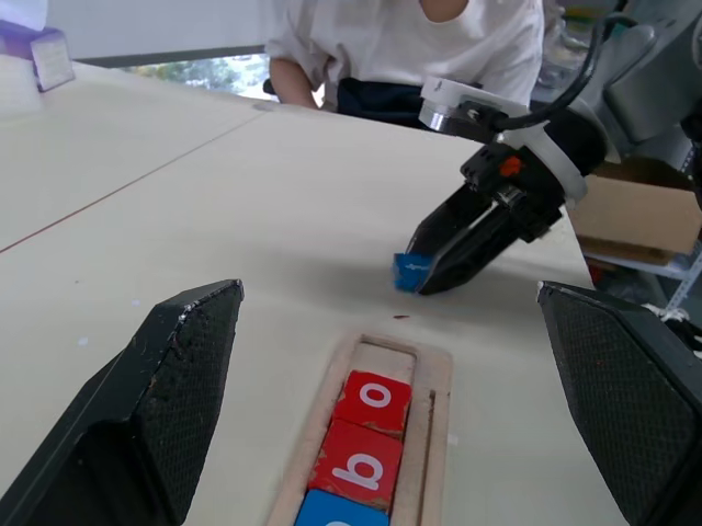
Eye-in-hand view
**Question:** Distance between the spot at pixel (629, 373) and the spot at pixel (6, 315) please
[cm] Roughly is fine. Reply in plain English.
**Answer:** The 3D distance between the spot at pixel (629, 373) and the spot at pixel (6, 315) comes to 28 centimeters.

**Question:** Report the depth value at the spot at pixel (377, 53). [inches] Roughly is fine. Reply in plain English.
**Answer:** In camera coordinates, the spot at pixel (377, 53) has a depth of 31 inches.

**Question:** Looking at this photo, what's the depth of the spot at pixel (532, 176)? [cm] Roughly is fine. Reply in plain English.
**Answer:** The camera is separated from the spot at pixel (532, 176) by 25 centimeters.

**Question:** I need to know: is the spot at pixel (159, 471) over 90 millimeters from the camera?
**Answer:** no

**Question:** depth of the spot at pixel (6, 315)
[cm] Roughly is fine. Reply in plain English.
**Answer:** The spot at pixel (6, 315) sits 23 centimeters from the camera.

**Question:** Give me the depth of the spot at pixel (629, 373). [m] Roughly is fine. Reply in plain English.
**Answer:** From where the picture was taken, the spot at pixel (629, 373) is about 0.07 meters away.

